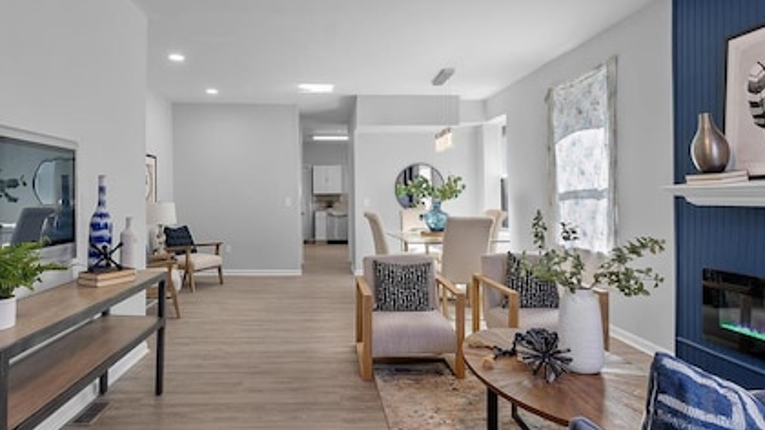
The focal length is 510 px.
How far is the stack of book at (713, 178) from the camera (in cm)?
288.7
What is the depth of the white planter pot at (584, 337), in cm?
220.5
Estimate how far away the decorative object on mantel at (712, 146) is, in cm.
293.9
